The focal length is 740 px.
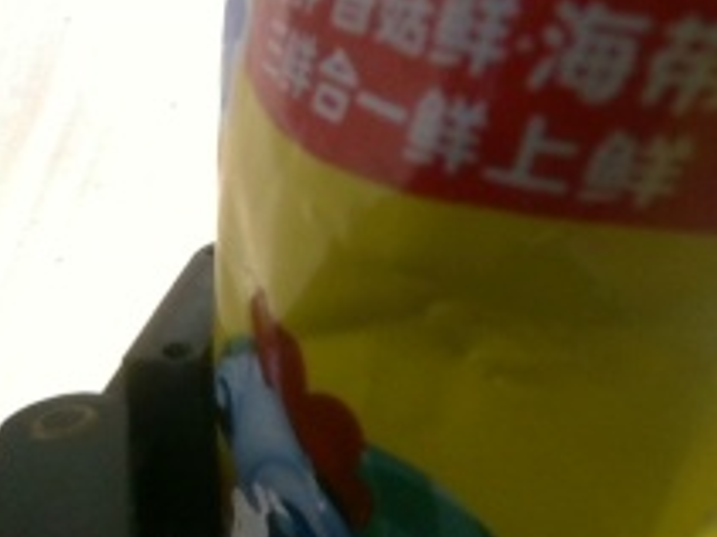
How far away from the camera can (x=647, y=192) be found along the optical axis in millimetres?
49

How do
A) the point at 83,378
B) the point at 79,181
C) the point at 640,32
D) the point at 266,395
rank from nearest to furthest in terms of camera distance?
the point at 640,32
the point at 266,395
the point at 79,181
the point at 83,378

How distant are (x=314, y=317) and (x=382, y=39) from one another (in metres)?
0.023

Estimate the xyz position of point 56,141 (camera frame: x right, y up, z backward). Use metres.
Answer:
(-0.090, 0.038, -0.221)

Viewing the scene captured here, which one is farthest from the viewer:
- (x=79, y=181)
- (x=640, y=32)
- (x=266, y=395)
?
(x=79, y=181)

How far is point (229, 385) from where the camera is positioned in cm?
7.3

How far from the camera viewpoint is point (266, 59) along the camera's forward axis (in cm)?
6.1

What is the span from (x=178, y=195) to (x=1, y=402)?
0.323ft

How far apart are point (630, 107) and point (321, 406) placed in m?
0.034

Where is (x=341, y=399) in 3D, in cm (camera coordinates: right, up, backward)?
(-0.1, -1.1, -6.2)

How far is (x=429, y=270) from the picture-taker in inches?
2.19

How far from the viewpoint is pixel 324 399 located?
63 mm

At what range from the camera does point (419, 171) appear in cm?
5.3

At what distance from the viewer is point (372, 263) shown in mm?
58

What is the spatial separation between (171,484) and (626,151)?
5.6 centimetres

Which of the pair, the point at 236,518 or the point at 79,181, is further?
the point at 79,181

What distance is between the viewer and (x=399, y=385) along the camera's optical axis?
0.194 ft

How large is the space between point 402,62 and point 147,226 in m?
0.250

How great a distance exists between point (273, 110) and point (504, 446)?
0.108 feet

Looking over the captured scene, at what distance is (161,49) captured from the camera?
243 millimetres

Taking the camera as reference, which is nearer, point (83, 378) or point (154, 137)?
point (154, 137)

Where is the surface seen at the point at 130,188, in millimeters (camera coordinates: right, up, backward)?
(-81, 29, -266)
